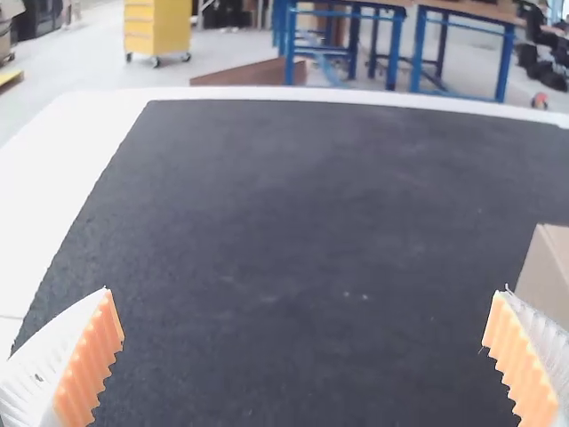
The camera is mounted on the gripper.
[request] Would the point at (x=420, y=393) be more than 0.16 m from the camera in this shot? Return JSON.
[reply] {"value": true}
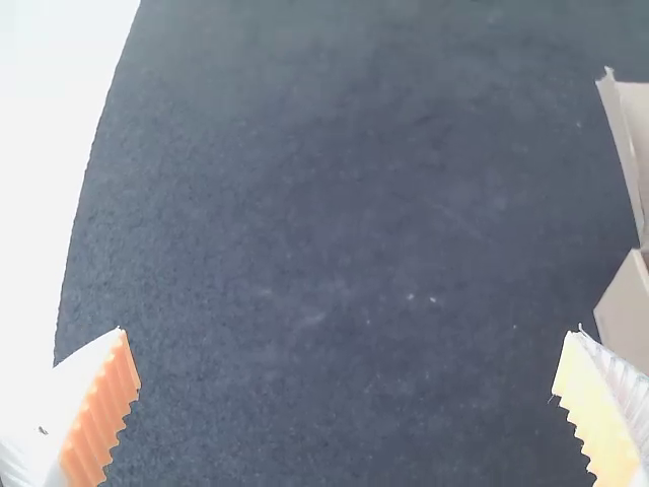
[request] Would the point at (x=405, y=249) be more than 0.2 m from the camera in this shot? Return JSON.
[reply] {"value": true}
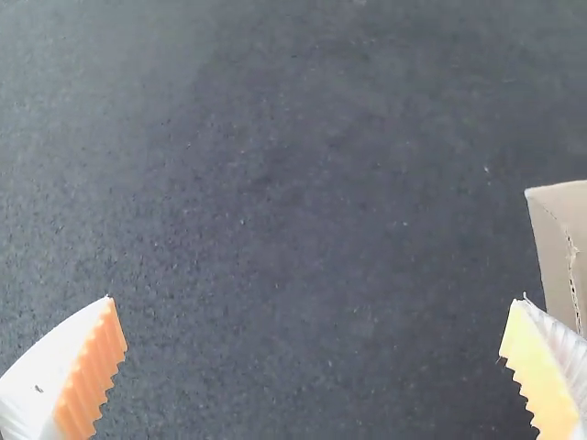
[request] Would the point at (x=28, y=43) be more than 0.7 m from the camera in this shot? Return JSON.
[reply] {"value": false}
